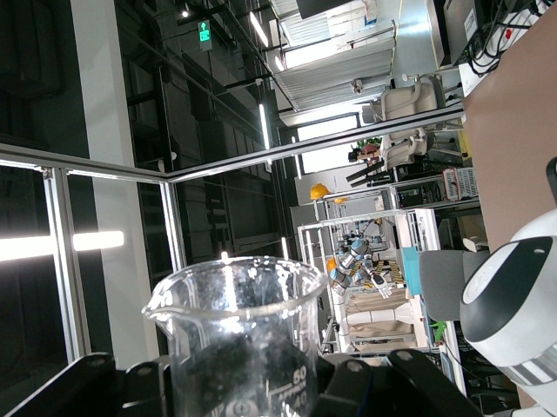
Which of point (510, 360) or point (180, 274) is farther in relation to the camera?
point (510, 360)

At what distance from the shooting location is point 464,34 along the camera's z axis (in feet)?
2.912

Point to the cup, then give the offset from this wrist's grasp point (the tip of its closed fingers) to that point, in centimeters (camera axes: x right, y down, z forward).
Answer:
[237, 334], offset (-0.1, -2.6, -7.4)

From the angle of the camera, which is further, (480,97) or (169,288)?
(480,97)

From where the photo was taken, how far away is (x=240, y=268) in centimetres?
13.4

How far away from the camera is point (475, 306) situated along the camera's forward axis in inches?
11.04

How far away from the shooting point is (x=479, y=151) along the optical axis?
1042mm

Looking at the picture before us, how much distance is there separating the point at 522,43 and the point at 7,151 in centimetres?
115.9

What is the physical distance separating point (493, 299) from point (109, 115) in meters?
2.935

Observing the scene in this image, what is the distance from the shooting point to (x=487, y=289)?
273 millimetres

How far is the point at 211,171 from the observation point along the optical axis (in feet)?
4.318

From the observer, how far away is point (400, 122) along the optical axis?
115.0cm

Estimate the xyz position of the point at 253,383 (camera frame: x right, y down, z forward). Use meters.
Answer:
(-0.007, 0.047, 0.091)

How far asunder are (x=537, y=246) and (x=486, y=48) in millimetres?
796

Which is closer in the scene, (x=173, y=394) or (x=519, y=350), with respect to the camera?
(x=173, y=394)

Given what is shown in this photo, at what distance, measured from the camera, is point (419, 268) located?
210.6 centimetres

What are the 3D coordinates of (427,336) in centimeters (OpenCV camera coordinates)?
(111.2, 95.9, 252.5)

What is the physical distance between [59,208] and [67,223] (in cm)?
4.5
